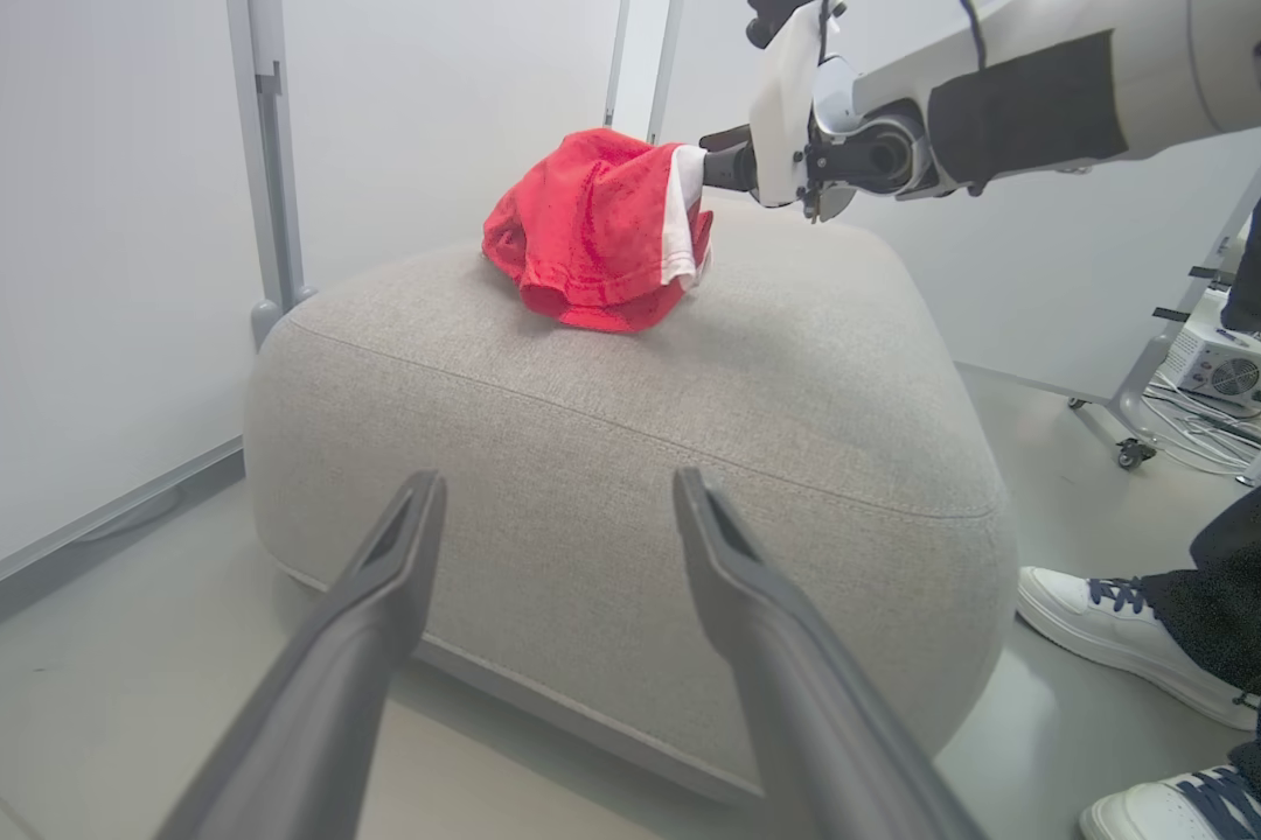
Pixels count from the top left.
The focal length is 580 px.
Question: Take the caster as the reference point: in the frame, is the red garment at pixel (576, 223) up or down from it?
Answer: up

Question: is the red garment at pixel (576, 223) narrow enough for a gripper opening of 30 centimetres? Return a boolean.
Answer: true

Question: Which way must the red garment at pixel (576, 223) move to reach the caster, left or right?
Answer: right

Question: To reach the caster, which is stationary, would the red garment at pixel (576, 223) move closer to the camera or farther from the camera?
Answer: farther

